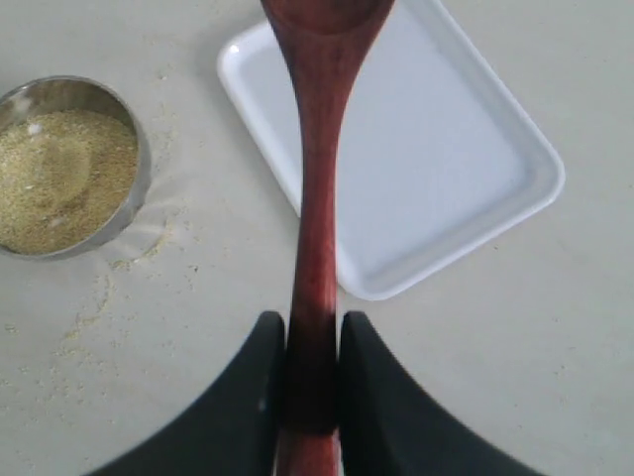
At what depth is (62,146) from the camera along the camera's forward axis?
1.258 ft

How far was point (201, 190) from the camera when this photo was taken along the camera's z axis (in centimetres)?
40.9

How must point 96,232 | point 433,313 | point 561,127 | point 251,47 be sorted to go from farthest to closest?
point 251,47 → point 561,127 → point 433,313 → point 96,232

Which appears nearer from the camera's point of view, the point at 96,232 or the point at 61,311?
the point at 96,232

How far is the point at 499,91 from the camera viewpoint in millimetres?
404

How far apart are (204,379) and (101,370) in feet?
0.266

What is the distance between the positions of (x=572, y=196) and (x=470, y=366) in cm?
15.4

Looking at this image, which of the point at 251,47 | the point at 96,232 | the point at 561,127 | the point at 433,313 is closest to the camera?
the point at 96,232

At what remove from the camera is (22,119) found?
38.7cm

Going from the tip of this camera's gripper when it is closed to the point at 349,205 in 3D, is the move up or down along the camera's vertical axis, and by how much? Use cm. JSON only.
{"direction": "up", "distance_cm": 4.1}

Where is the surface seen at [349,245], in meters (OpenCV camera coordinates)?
(0.027, 0.023, 0.387)

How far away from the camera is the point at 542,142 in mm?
387

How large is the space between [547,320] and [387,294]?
0.385 ft

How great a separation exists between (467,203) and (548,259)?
0.237 feet

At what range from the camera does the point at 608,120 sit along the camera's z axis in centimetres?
39.8

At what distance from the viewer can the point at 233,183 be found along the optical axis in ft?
1.341

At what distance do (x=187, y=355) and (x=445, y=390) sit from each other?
19.4 cm

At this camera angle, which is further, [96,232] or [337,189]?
[337,189]

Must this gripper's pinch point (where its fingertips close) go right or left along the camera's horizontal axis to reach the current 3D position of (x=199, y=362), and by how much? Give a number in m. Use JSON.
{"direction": "left", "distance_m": 0.087}

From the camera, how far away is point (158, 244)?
0.400 m

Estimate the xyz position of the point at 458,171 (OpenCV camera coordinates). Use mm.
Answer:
(116, -37, 396)

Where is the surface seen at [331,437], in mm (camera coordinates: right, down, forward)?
(3, 44, 98)

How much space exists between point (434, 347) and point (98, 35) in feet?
1.320

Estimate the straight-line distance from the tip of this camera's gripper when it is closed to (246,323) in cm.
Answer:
26.9

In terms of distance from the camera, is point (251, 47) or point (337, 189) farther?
point (251, 47)

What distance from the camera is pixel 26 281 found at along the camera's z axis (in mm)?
401

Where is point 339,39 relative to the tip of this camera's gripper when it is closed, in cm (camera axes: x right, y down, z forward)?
(0.7, -7.6, 0.0)
